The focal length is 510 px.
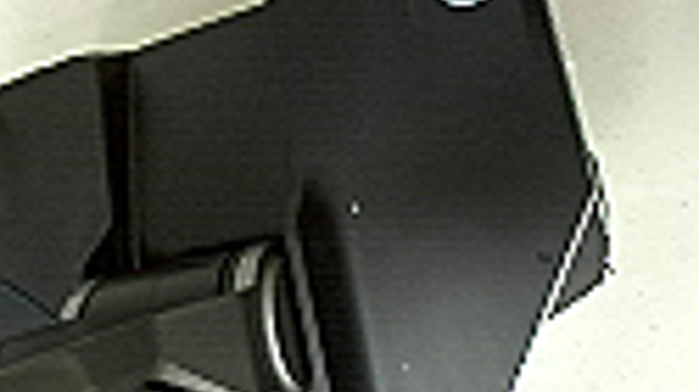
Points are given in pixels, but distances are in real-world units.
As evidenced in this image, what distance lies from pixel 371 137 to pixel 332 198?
0.060 metres

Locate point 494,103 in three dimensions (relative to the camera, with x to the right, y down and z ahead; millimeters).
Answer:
(114, -72, 402)

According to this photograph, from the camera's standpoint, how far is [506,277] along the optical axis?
1.254 ft

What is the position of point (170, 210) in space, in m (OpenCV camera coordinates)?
(-0.179, 0.014, 0.499)

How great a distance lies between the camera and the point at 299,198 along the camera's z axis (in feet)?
1.320

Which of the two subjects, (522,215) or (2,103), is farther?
(2,103)

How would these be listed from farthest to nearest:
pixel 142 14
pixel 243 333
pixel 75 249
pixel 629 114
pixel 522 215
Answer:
1. pixel 142 14
2. pixel 629 114
3. pixel 75 249
4. pixel 522 215
5. pixel 243 333

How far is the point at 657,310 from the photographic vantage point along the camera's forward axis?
628 mm

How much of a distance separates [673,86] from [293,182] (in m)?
0.505

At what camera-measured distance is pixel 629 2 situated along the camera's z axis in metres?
0.645

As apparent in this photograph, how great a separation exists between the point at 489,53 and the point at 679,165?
1.231 feet

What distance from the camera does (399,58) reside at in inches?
16.60

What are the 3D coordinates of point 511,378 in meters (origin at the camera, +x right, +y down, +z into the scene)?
(0.120, 0.135, 0.371)

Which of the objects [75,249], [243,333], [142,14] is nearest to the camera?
[243,333]

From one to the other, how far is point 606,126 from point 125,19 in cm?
72.5

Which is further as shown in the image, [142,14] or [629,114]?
[142,14]

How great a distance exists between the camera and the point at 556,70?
395 mm

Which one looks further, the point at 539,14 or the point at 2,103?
the point at 2,103

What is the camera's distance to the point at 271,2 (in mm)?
457

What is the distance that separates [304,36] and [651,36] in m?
0.458

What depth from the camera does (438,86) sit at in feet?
1.353

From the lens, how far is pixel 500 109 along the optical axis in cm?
40.1

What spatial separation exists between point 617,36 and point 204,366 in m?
0.627
